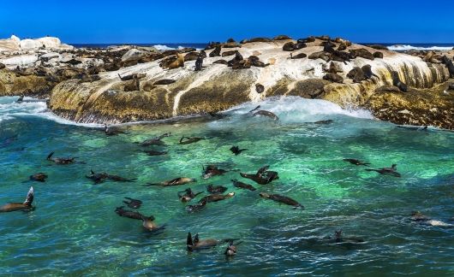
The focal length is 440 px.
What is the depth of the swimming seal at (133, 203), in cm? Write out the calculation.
Edges: (123, 200), (142, 205)
Real size: about 40.0 cm
Size in the image = sqrt((142 - 123)^2 + (205 - 200)^2) = 20 px
Depth = focal length * real size / size in the image = 440 * 40.0 / 20 = 880.0 cm
